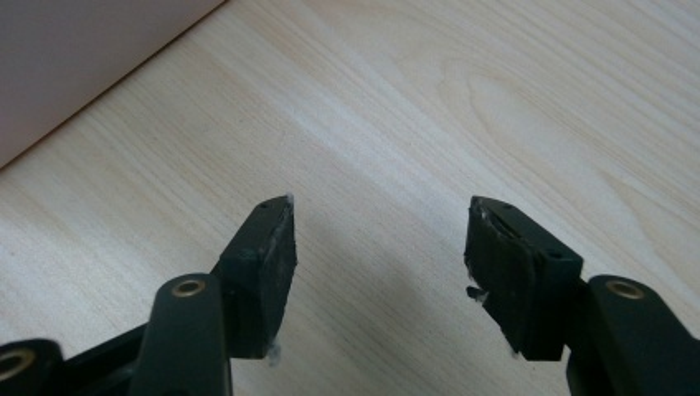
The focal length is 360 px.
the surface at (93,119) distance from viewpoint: 5.1 inches
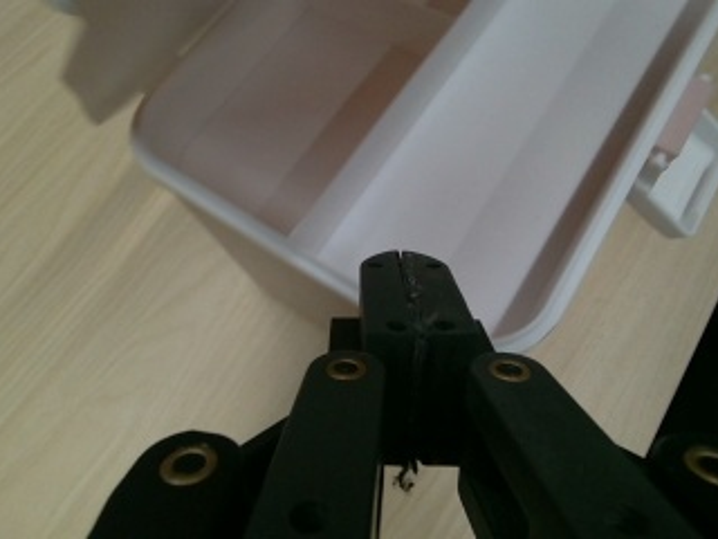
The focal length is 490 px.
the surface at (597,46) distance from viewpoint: 7.8 inches
